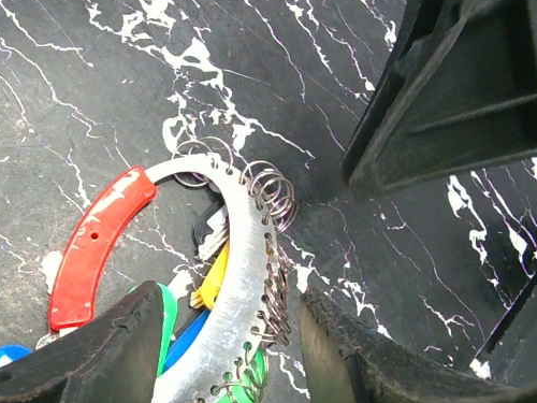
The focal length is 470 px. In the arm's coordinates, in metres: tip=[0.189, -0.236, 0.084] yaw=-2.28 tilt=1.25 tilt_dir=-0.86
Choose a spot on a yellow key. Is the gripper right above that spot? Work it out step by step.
Yellow key: pixel (205, 294)
Spot straight below the gripper: (164, 324)
Gap right in the image ≈ 0.016 m
Gap up in the image ≈ 0.014 m
Image right, in the arm's axes = (cos(yaw), sin(yaw)) = (cos(-2.28), sin(-2.28)) = (-0.651, -0.759)
Image up, in the arm's axes = (-sin(yaw), cos(yaw)) = (0.759, -0.651)
Move = gap right * image right + gap up * image up = 0.016 * (-0.651, -0.759) + 0.014 * (0.759, -0.651) = (0.000, -0.021) m
Goal = tip + move = (0.189, -0.236) + (0.000, -0.021) = (0.189, -0.257) m
Length of the move = sqrt(0.000^2 + (-0.021)^2) = 0.021 m
Lined up (within 0.02 m)? 0.021 >= 0.02, so no
